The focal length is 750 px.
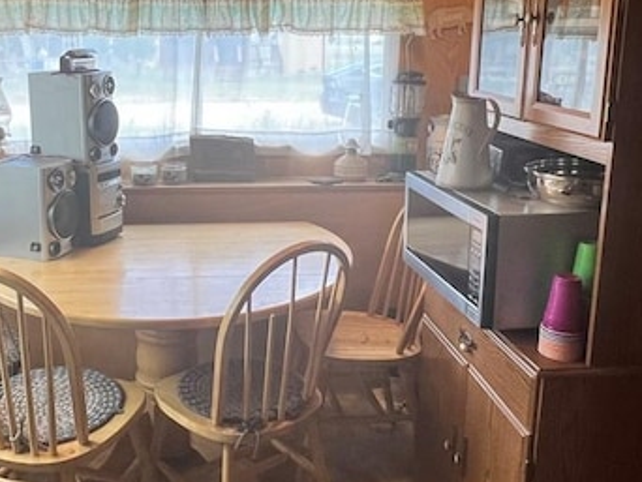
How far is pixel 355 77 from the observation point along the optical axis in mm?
3169

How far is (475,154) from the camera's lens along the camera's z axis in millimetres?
1992

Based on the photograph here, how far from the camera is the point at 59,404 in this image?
2077mm

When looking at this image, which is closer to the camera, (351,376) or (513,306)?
(513,306)

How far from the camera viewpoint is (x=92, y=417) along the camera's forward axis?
2.02 m

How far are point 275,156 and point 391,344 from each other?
996 mm

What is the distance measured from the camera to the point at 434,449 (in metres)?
2.29

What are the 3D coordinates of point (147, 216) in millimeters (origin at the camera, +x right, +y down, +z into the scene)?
(-709, -100, 3009)

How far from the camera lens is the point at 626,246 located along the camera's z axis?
5.26 feet

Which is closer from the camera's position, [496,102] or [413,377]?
[496,102]

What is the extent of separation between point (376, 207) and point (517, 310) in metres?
1.36

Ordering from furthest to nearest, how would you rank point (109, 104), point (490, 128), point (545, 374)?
point (109, 104) → point (490, 128) → point (545, 374)

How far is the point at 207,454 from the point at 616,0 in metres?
1.88

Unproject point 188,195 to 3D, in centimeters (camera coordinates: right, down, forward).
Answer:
(-54, -19, 302)

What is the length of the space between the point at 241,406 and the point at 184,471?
63cm

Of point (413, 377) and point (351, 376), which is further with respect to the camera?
point (351, 376)

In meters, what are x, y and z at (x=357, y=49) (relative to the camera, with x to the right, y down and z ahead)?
(0.15, -0.81, 3.13)

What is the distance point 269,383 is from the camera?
2.05 metres

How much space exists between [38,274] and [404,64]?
1720mm

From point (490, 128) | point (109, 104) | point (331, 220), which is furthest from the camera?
point (331, 220)

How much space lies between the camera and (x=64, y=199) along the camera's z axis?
244cm

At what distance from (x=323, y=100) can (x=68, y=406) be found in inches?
66.6

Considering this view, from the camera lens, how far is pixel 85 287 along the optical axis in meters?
2.21
